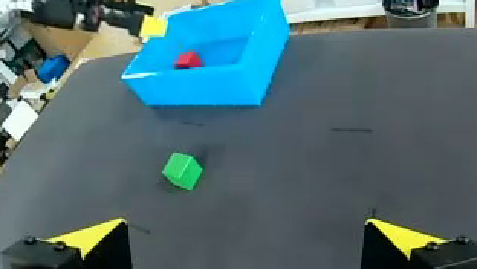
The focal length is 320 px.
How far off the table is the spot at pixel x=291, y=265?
About 0.0 cm.

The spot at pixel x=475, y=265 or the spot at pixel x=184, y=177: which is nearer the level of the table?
The spot at pixel x=184, y=177.

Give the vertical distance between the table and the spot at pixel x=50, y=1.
About 24.0 cm.

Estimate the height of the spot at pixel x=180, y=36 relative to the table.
About 2.9 cm.

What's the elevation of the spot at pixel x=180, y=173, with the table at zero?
About 2.5 cm.

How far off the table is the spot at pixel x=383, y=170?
About 0.0 cm.

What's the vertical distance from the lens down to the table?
About 27.6 cm.

